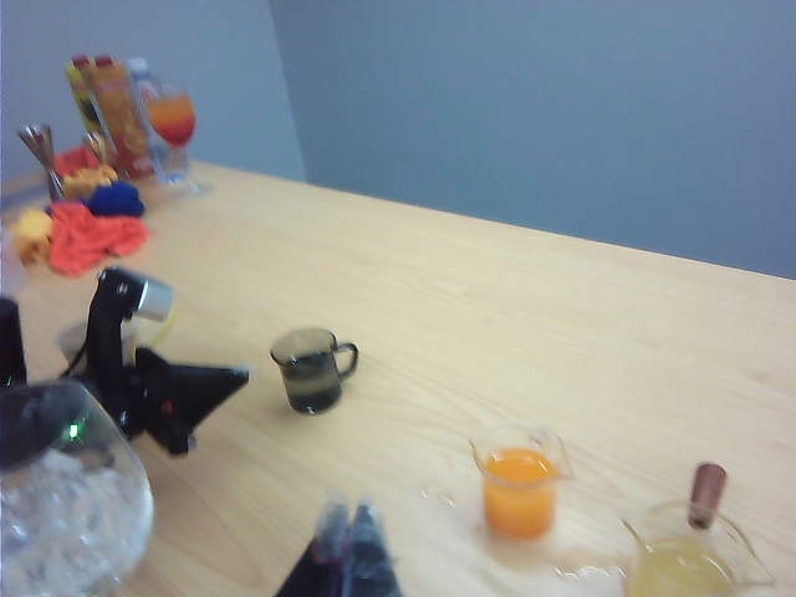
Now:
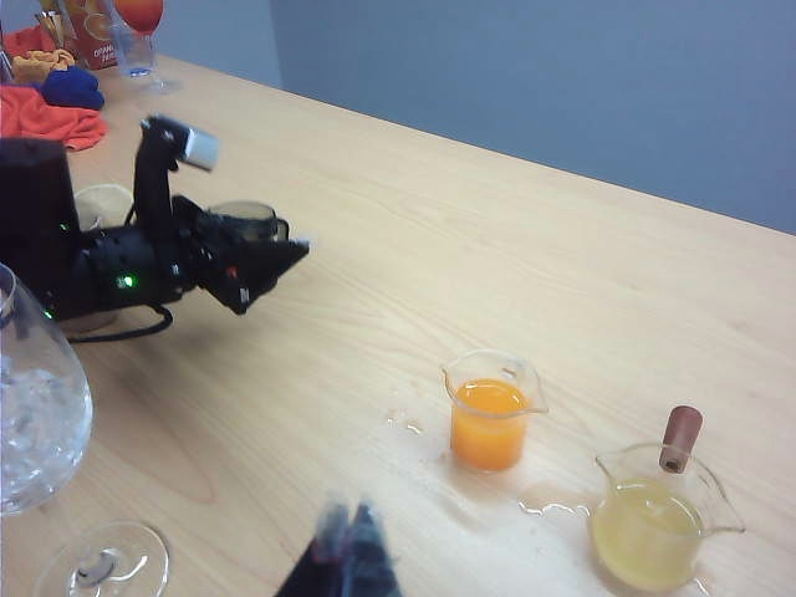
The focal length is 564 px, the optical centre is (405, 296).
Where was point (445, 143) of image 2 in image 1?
[459, 220]
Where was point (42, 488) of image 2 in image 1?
[109, 578]
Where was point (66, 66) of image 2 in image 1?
[109, 180]
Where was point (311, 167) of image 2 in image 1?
[336, 253]
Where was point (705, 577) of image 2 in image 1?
out of view
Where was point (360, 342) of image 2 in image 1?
[390, 419]
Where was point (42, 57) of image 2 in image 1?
[88, 175]
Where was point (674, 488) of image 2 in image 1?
[704, 544]
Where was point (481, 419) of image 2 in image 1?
[509, 488]
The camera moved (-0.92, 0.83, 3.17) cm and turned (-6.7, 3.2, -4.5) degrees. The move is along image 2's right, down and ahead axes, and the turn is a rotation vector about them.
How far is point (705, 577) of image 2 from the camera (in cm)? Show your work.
In image 1: out of view, so can't triangulate
Estimated depth ≈ 32.0 cm
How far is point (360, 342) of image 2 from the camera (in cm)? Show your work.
In image 1: (390, 419)
Lens distortion: small
Without the rotation = (390, 419) rotated by (6.7, -3.2, 4.5) degrees = (352, 349)
Disparity in x = 352 - 360 = -8 px, too small to triangulate
Estimated depth ≈ 47.8 cm
